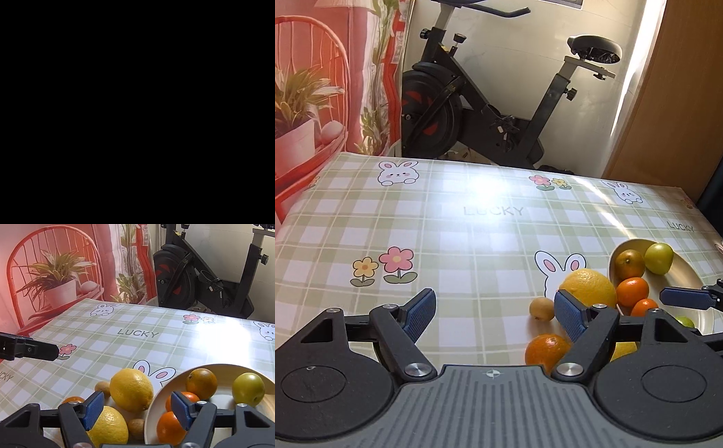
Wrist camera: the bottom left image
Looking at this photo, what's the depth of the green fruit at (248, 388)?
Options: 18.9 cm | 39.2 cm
18.9 cm
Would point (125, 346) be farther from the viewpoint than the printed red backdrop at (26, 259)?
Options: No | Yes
No
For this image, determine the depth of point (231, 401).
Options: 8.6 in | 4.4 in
8.6 in
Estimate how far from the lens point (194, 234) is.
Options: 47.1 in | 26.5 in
47.1 in
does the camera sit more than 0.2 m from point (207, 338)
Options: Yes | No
Yes
